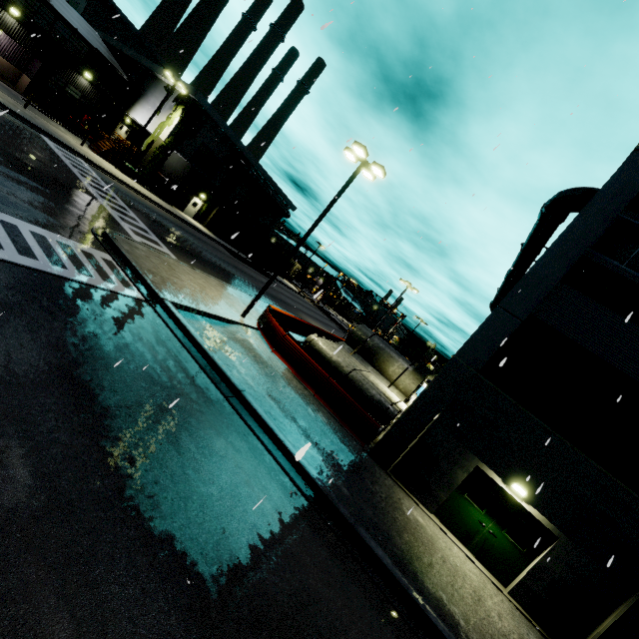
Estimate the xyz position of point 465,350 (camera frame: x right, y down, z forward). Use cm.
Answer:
(554, 119, 1209)

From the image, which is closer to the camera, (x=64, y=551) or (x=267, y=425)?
(x=64, y=551)

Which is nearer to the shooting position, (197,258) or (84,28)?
(197,258)

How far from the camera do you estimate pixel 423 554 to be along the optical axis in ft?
30.8

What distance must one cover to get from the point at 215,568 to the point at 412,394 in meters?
20.5

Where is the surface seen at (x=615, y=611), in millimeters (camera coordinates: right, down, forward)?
(8752, 8634, 9445)

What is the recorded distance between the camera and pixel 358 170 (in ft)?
50.9

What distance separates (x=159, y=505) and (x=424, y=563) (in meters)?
8.11

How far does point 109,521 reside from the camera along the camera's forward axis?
4.16 m

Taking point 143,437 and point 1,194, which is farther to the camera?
point 1,194

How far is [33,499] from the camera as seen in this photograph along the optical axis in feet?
12.5

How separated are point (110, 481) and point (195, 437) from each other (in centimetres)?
209

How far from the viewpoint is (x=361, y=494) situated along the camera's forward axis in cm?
1009

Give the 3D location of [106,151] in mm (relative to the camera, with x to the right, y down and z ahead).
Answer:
(-20005, -15789, 29984)

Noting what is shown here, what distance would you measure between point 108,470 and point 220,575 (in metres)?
2.23

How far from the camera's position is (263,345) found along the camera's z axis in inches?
599

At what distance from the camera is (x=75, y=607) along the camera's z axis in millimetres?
3264

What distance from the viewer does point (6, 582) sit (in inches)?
121

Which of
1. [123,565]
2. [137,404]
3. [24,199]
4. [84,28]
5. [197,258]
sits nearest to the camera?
[123,565]

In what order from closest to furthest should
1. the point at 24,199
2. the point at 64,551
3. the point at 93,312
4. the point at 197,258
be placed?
the point at 64,551, the point at 93,312, the point at 24,199, the point at 197,258

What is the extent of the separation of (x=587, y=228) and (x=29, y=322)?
16.4 m

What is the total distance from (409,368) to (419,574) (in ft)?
41.5

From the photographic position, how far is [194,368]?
907cm
